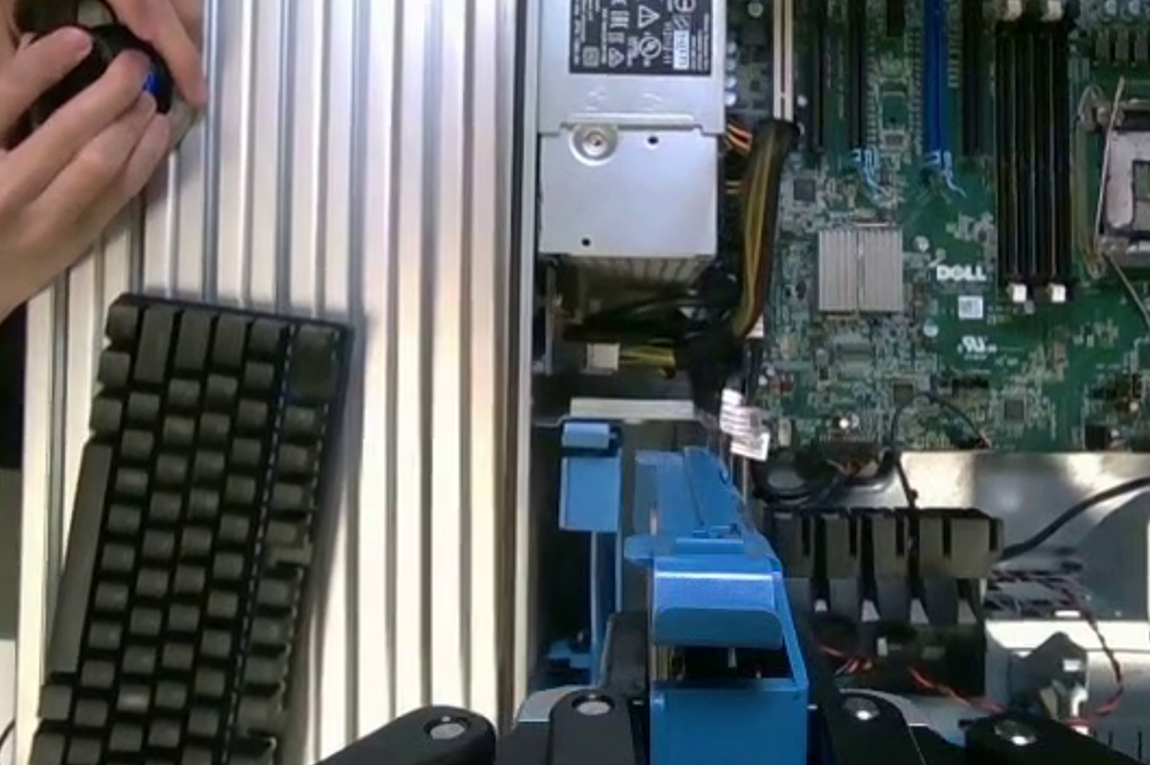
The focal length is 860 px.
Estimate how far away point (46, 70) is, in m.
0.400
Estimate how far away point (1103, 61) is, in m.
0.444
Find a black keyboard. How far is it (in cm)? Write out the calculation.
Location: (218, 403)
Endpoints: (67, 551), (301, 593)
Size in the image = sqrt((301 - 67)^2 + (593 - 551)^2) = 238 px
Physical size ≈ 11.7 cm
Depth = focal length * physical size / size in the image = 860 * 11.7 / 238 = 42.3 cm
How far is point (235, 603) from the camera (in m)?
0.416
